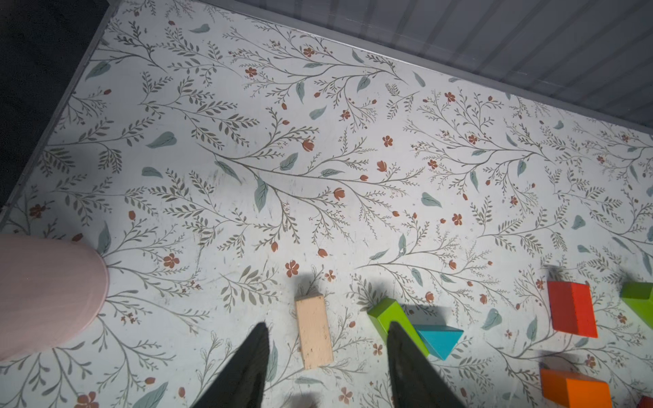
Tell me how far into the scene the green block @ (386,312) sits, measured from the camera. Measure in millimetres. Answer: 238 millimetres.
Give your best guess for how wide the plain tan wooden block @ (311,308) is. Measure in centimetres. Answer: 2.9 centimetres.
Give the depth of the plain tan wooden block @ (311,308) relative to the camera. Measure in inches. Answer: 9.0 inches.
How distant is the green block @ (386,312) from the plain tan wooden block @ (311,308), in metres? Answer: 0.078 metres.
